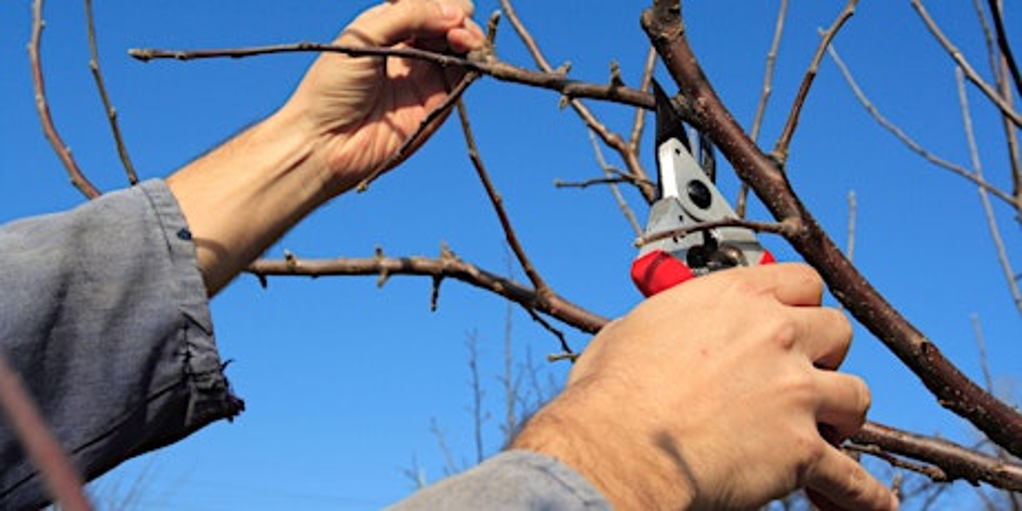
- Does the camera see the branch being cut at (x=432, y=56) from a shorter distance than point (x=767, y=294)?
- no
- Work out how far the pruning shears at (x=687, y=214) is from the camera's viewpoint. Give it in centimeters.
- ~102.0 cm
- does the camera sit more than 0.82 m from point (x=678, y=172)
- yes
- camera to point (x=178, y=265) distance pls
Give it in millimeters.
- ~1085 mm
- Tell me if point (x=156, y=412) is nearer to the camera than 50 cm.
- no
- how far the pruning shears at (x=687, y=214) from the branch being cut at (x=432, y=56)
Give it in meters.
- ~0.202 m
